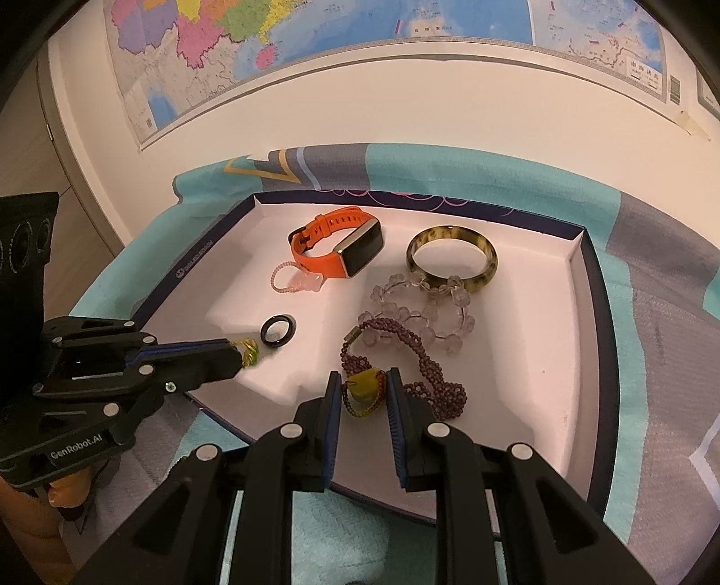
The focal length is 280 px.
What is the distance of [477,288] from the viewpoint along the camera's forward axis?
0.15 metres

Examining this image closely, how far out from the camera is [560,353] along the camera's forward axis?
0.401 ft

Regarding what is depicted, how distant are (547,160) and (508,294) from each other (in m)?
0.15

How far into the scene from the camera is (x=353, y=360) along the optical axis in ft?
0.47

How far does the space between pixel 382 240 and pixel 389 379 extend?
0.11m

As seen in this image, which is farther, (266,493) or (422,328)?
(422,328)

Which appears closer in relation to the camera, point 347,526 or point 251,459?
point 251,459

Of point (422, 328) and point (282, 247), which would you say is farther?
point (282, 247)

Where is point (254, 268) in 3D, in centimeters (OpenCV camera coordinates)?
(-8.8, -3.5, 21.1)

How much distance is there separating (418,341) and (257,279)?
0.13 m

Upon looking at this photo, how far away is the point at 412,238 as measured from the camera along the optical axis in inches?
7.80

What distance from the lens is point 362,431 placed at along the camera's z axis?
120mm

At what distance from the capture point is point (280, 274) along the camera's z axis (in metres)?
0.20

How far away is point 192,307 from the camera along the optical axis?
0.647 ft

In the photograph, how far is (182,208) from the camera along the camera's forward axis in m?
0.38

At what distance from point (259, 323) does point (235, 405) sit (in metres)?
0.06

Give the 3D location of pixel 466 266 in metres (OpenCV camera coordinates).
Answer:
(0.069, -0.030, 0.173)
